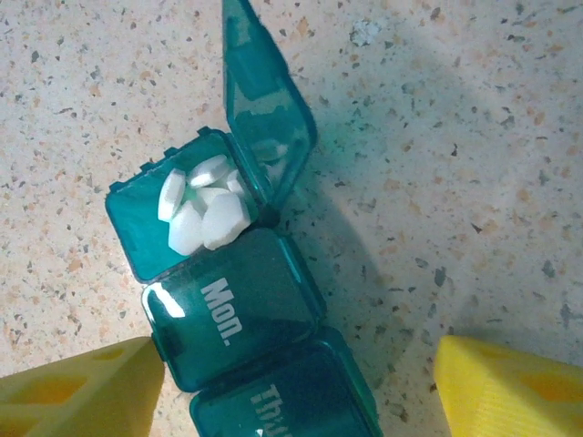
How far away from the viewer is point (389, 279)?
0.099 metres

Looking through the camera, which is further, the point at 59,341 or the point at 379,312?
the point at 59,341

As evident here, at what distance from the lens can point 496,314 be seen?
93 millimetres

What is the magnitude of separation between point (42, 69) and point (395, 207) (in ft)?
0.434

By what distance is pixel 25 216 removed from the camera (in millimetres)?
126

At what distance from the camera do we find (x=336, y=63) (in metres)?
0.105

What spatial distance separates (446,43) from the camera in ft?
0.323

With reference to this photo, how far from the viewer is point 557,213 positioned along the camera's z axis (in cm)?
9.1

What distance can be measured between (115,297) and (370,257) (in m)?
0.083

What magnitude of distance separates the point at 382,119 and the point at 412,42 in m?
0.024

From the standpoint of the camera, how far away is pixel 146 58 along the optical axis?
11.8 centimetres

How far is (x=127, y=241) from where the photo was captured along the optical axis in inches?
3.66

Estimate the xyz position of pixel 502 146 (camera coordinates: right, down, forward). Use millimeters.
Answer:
(56, -20, 94)

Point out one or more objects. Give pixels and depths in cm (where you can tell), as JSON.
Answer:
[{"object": "lid", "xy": [265, 109]}, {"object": "pill box", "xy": [232, 310], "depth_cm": 8.4}]

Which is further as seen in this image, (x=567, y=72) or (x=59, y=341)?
(x=59, y=341)

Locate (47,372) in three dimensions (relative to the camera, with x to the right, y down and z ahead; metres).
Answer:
(-0.049, 0.030, 0.071)

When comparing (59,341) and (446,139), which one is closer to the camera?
(446,139)

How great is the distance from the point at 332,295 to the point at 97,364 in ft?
0.196
